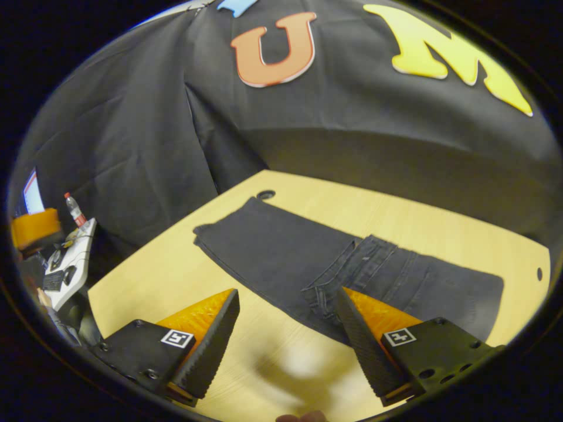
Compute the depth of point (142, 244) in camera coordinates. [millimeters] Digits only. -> 881
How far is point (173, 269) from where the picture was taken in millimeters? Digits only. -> 334
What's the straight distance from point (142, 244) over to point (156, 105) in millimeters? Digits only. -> 858
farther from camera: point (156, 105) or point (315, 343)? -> point (156, 105)
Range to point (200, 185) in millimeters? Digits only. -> 849
